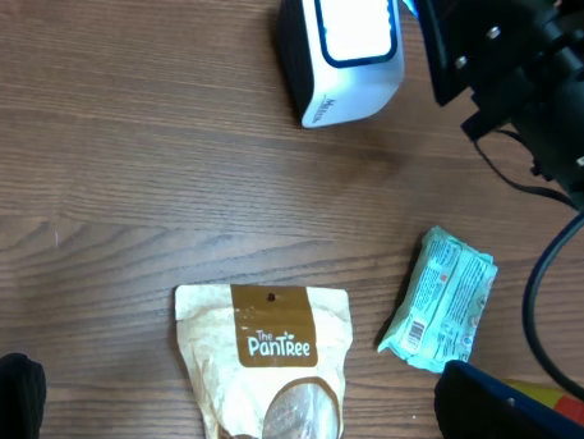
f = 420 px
Edge to edge, the teal packet near (430,337) spans 0.072 metres.
The longest side of the teal packet near (430,337) is approximately 0.118 metres.
